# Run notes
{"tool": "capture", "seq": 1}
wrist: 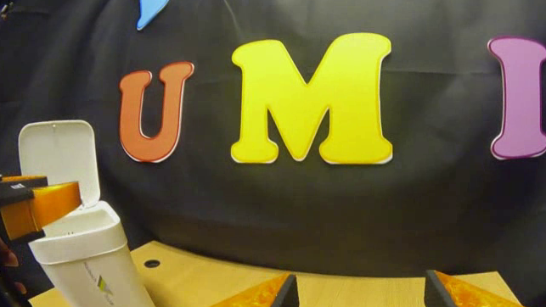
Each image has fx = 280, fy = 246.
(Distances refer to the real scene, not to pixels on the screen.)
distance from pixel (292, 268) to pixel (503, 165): 58.4 cm
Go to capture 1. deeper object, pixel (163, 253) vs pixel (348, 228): Pixel (163, 253)
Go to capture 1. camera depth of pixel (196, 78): 65.7 cm
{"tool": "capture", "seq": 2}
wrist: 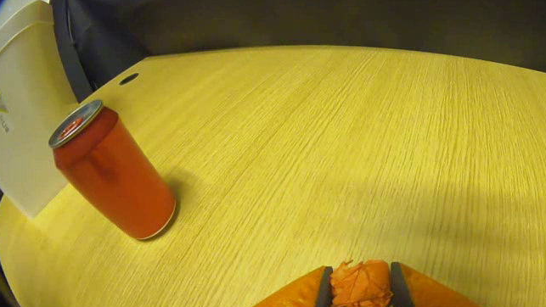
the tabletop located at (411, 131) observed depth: 21.4 cm
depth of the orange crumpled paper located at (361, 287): 11.8 cm
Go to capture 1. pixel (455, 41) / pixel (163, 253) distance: 102.3 cm
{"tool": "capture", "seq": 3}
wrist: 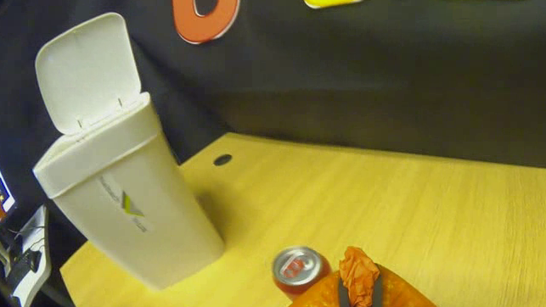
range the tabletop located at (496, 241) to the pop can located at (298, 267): 28.1 cm
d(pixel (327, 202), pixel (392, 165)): 15.9 cm
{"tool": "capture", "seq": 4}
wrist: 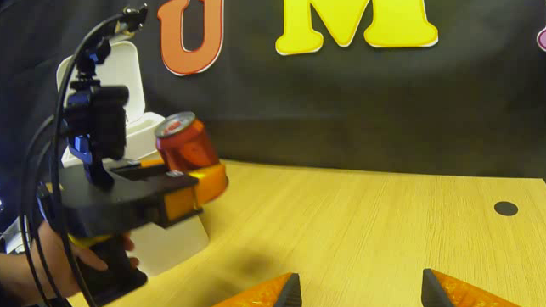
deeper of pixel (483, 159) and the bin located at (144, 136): Pixel (483, 159)
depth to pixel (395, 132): 55.6 cm
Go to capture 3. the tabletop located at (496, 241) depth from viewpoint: 26.0 cm
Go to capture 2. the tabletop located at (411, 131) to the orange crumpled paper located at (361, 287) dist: 16.0 cm
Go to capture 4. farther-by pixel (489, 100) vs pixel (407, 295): 9.5 cm
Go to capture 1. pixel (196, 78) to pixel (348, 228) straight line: 54.6 cm
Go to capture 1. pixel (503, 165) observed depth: 39.7 cm
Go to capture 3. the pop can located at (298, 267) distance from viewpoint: 24.0 cm
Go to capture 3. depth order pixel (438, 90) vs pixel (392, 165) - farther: Pixel (392, 165)
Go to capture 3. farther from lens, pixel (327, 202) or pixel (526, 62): Pixel (327, 202)
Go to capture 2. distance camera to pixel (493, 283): 10.1 cm
